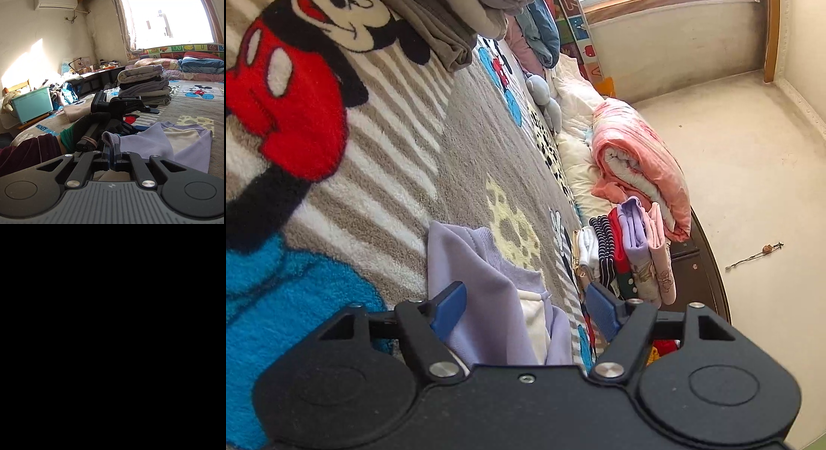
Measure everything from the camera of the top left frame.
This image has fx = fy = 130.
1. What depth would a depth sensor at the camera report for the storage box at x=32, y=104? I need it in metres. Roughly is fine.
1.2 meters.
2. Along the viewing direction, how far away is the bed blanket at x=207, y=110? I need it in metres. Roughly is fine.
0.4 meters.
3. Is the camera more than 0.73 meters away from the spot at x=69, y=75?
Yes.
